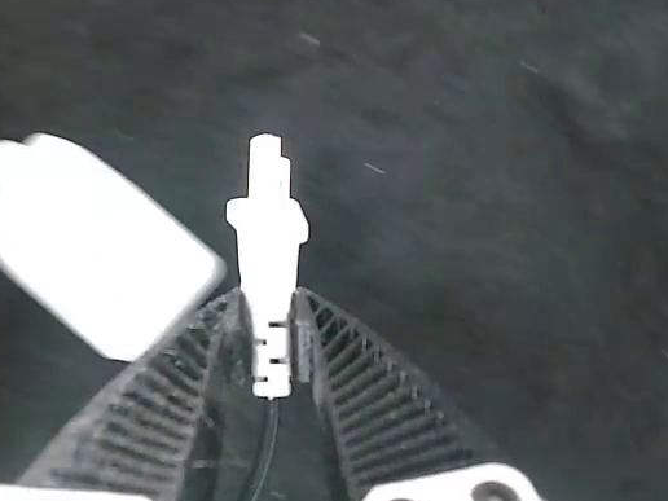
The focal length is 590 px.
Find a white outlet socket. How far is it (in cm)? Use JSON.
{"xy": [86, 242], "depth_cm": 13.0}
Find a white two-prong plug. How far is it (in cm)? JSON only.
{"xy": [266, 228], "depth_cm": 11.1}
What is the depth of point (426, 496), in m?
0.075
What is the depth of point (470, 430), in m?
0.087
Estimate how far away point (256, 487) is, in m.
0.150
